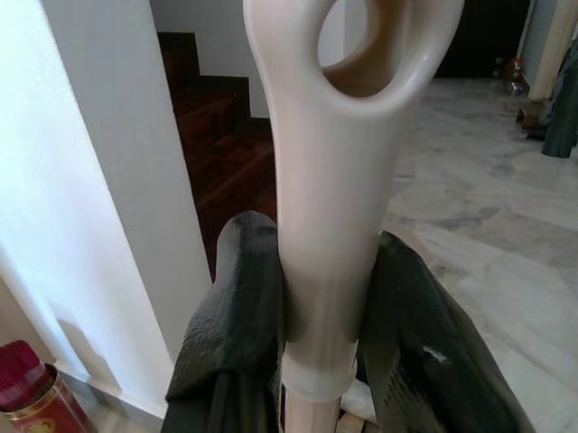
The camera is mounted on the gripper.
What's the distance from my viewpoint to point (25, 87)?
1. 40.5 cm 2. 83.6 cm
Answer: 1
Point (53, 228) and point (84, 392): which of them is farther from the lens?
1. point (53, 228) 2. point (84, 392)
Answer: 2
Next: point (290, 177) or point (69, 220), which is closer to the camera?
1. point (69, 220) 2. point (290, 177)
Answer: 2
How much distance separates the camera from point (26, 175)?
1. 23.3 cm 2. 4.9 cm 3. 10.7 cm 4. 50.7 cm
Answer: 4
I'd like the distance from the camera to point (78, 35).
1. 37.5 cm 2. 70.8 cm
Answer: 1
